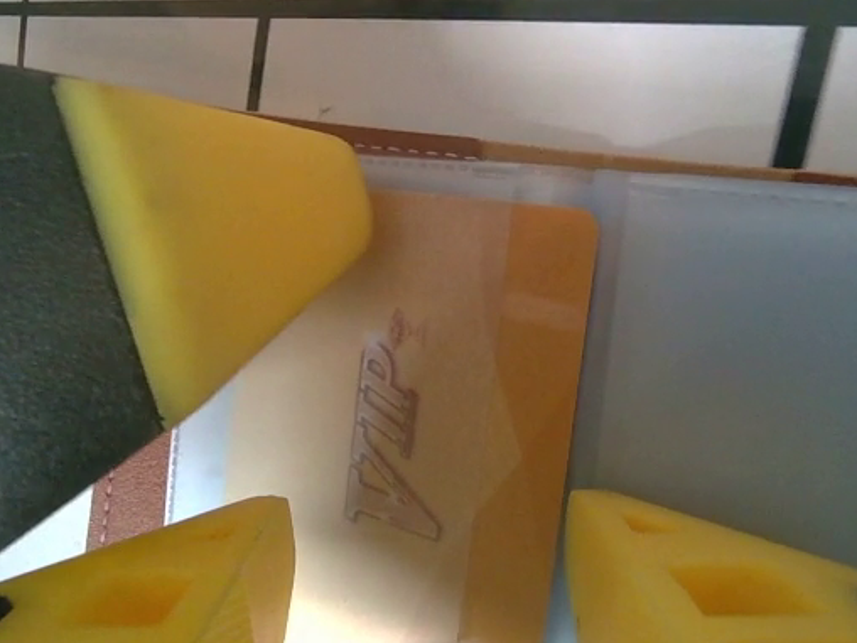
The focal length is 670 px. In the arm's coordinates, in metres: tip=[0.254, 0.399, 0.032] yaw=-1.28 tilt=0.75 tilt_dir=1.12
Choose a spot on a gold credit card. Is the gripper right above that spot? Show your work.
Gold credit card: pixel (442, 358)
Where the gripper would land: (476, 503)
Gap right in the image ≈ -0.005 m
Gap up in the image ≈ 0.022 m
Image right, in the arm's axes = (cos(yaw), sin(yaw)) = (cos(-1.28), sin(-1.28)) = (0.287, -0.958)
Image up, in the arm's axes = (-sin(yaw), cos(yaw)) = (0.958, 0.287)
Move = gap right · image right + gap up · image up = -0.005 · (0.287, -0.958) + 0.022 · (0.958, 0.287) = (0.020, 0.011) m
Target = tip + move = (0.254, 0.399) + (0.020, 0.011) = (0.274, 0.410) m
Distance to move = √(0.020² + 0.011²) = 0.023 m
Lined up (within 0.02 m)? 0.023 ≥ 0.02, so no
